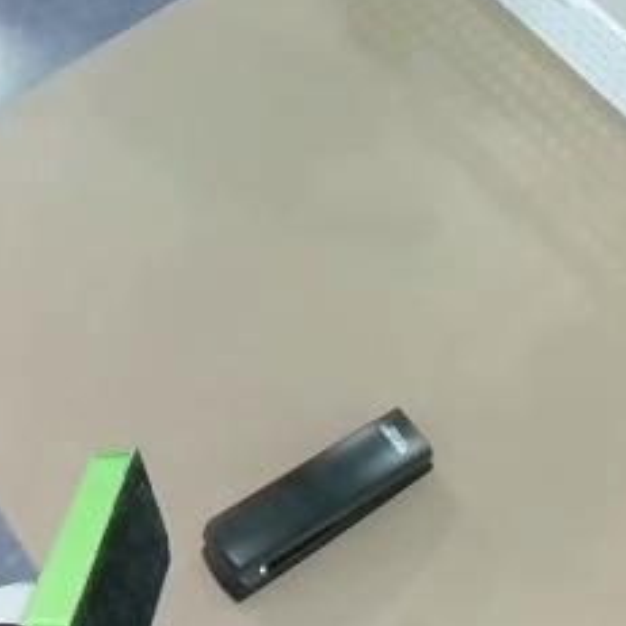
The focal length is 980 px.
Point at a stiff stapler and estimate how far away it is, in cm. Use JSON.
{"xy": [318, 505], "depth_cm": 43.3}
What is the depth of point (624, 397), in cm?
50.0
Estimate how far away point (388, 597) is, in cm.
45.0
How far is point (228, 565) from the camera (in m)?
0.415
